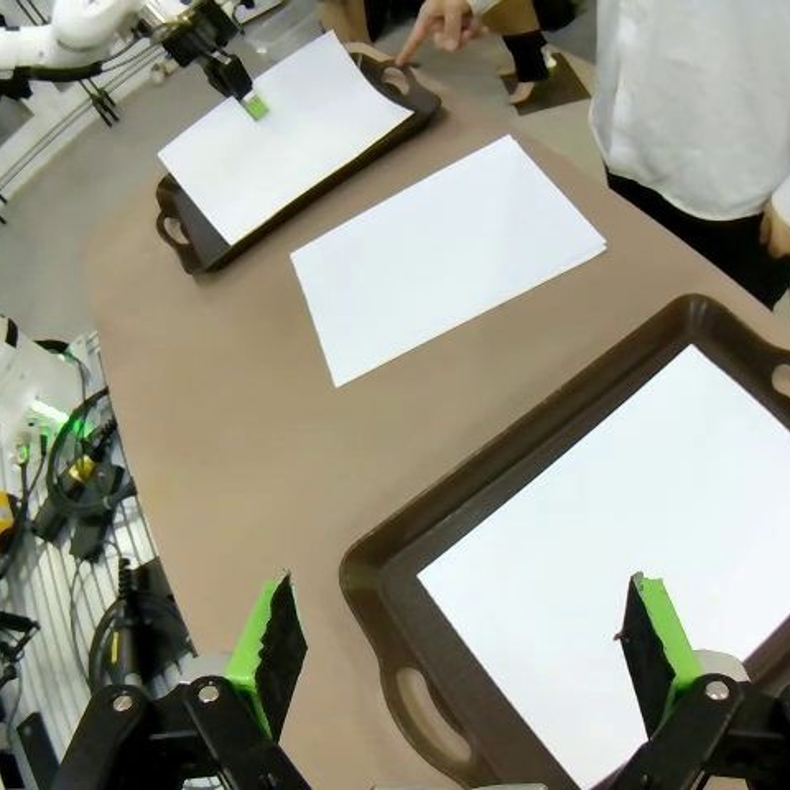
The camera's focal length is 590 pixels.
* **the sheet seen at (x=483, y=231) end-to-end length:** 30 centimetres.
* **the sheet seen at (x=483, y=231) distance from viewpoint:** 61 centimetres.
